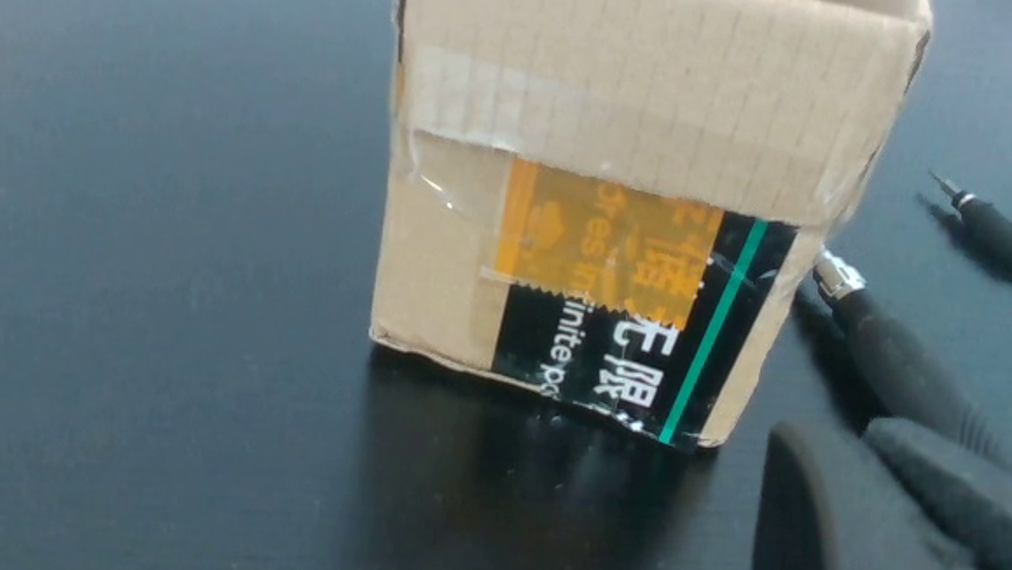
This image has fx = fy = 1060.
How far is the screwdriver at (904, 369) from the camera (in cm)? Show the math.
Physical span ~ 1.8 cm
Edge pixels: (877, 394), (927, 350)
Span in pixels = sqrt((927 - 877)**2 + (394 - 350)**2) = 67 px
Depth = focal length * physical span / span in pixels = 1060 * 1.8 / 67 = 28.5 cm
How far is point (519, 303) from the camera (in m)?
0.275
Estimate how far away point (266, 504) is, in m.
0.259
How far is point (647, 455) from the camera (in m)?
0.286
